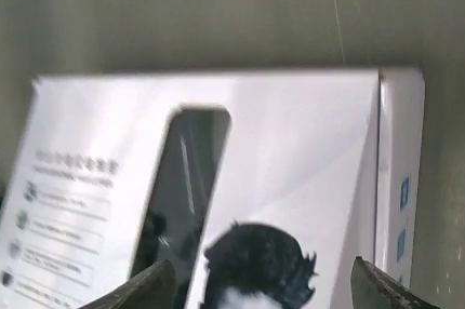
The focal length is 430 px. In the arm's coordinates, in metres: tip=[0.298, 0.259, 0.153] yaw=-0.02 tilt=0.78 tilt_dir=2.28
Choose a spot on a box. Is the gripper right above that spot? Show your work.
Box: pixel (299, 197)
Where the gripper would land: (316, 233)
Offset right in the picture ≈ -0.012 m
Offset up in the picture ≈ 0.013 m
Picture right, in the arm's axes = (cos(yaw), sin(yaw)) = (cos(-0.02), sin(-0.02)) = (1.000, -0.020)
Picture up, in the arm's axes = (-sin(yaw), cos(yaw)) = (0.020, 1.000)
Move = offset right * picture right + offset up * picture up = -0.012 * (1.000, -0.020) + 0.013 * (0.020, 1.000) = (-0.012, 0.013) m
Goal = tip + move = (0.298, 0.259) + (-0.012, 0.013) = (0.286, 0.272) m
Distance to move = sqrt((-0.012)^2 + 0.013^2) = 0.018 m
Lined up (within 0.02 m)? 0.018 < 0.02, so yes
